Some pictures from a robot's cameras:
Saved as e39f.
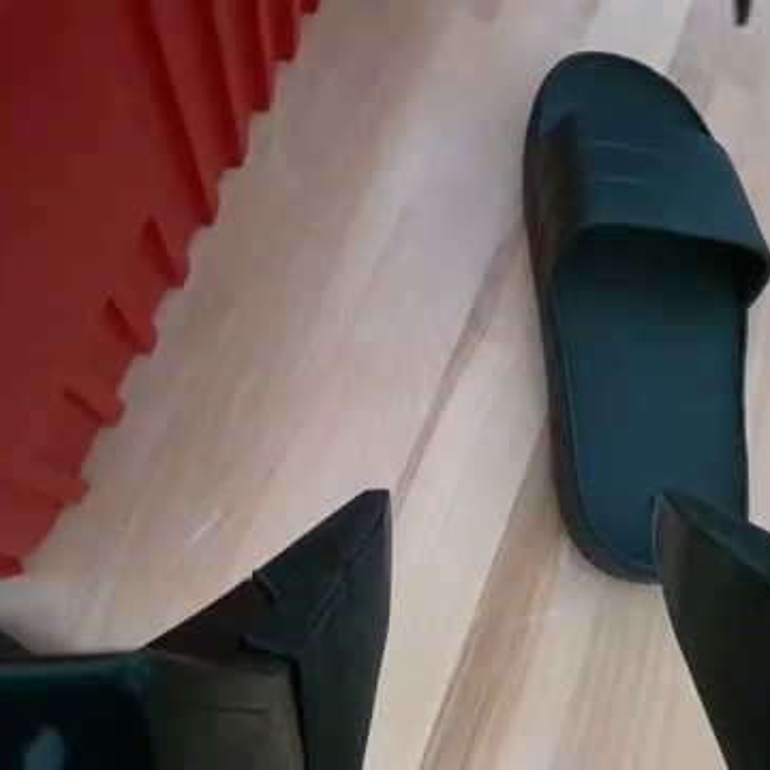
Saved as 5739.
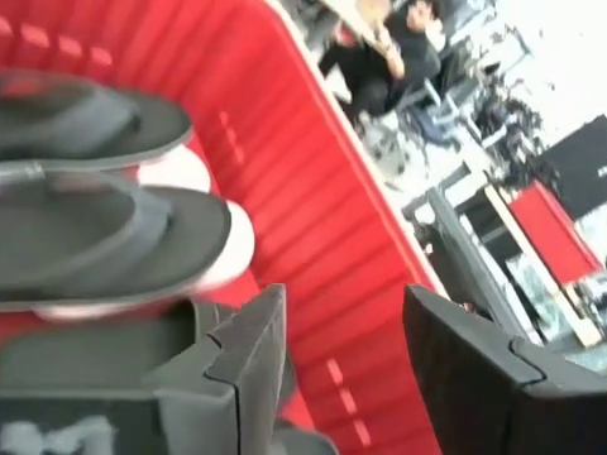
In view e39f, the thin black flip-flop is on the right.
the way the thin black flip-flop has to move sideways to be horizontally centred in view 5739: right.
